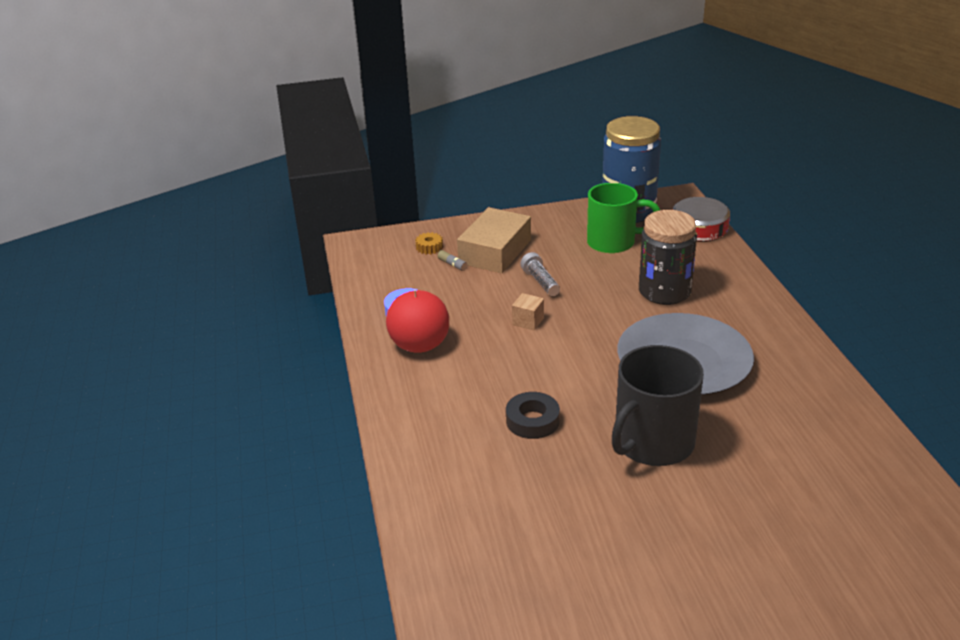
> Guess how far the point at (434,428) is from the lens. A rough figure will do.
1.2 m
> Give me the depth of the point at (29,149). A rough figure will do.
3.3 m
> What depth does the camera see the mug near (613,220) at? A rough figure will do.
1.4 m
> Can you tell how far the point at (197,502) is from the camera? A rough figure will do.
2.3 m
